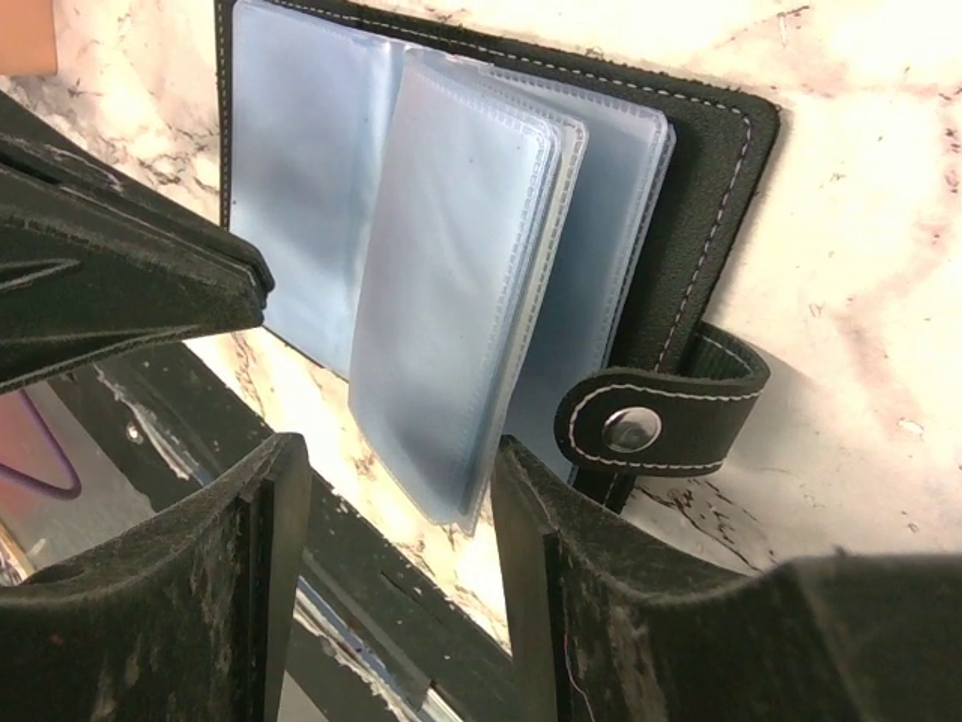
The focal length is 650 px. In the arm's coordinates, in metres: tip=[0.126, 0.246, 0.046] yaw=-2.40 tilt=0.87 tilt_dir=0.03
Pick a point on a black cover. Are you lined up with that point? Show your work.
Black cover: at (710, 181)
Going straight down, the gripper lands at: (416, 438)
Offset right in the picture ≈ 0.053 m
Offset up in the picture ≈ 0.059 m
Picture right, in the arm's axes = (cos(yaw), sin(yaw)) = (cos(-2.40), sin(-2.40)) = (-0.737, -0.675)
Picture up, in the arm's axes = (-sin(yaw), cos(yaw)) = (0.675, -0.737)
Move = offset right × picture right + offset up × picture up = 0.053 × (-0.737, -0.675) + 0.059 × (0.675, -0.737) = (0.001, -0.079) m
New position = tip + move = (0.126, 0.246) + (0.001, -0.079) = (0.127, 0.167) m
Length of the move = √(0.001² + (-0.079)²) = 0.079 m
Lined up (within 0.02 m)? 0.079 ≥ 0.02, so no
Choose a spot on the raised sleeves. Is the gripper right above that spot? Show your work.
Raised sleeves: at (454, 301)
Going straight down, the gripper lands at: (416, 438)
Offset right in the picture ≈ 0.011 m
Offset up in the picture ≈ 0.034 m
Picture right, in the arm's axes = (cos(yaw), sin(yaw)) = (cos(-2.40), sin(-2.40)) = (-0.737, -0.675)
Picture up, in the arm's axes = (-sin(yaw), cos(yaw)) = (0.675, -0.737)
Move = offset right × picture right + offset up × picture up = 0.011 × (-0.737, -0.675) + 0.034 × (0.675, -0.737) = (0.015, -0.032) m
New position = tip + move = (0.126, 0.246) + (0.015, -0.032) = (0.141, 0.214) m
Length of the move = √(0.015² + (-0.032)²) = 0.035 m
Lined up (within 0.02 m)? 0.035 ≥ 0.02, so no
